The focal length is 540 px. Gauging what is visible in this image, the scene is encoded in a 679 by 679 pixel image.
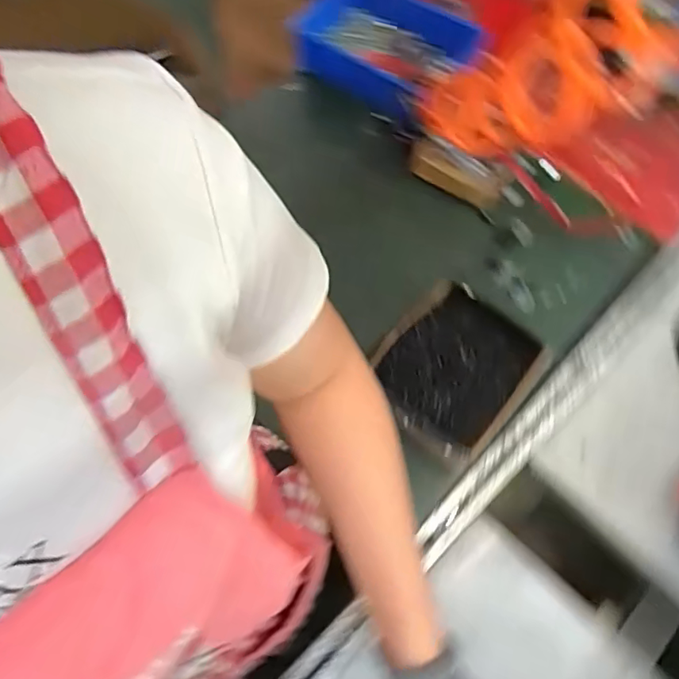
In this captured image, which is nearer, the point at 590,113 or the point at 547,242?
the point at 547,242

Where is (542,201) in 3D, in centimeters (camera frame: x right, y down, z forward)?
(33.0, -22.4, 87.7)

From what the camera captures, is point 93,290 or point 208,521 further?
point 208,521

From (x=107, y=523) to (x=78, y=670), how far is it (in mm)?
79

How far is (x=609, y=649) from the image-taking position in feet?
2.009

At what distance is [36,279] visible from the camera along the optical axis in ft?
0.594

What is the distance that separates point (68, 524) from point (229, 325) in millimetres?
105

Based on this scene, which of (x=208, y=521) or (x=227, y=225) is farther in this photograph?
(x=208, y=521)

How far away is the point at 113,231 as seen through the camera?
193 mm

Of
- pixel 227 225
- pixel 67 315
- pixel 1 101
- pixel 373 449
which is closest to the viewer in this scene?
pixel 1 101

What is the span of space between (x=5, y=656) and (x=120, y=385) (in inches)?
5.35

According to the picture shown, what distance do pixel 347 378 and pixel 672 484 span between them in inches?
20.73

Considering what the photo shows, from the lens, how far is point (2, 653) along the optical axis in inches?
9.16

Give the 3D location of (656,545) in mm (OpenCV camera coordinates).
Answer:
(384, 249, 656)

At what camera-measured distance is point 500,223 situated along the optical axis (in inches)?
34.54

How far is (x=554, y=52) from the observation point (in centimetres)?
92.8

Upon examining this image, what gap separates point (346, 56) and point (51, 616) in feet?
3.037

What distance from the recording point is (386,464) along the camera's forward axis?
0.400 meters

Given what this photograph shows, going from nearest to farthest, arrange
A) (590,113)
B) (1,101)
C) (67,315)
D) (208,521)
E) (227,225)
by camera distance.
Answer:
(1,101), (67,315), (227,225), (208,521), (590,113)

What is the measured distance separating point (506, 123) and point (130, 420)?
854 mm

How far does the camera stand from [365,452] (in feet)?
1.303

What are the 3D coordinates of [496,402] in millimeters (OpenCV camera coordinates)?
(193, 78, 668)

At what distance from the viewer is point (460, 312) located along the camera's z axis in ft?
2.487
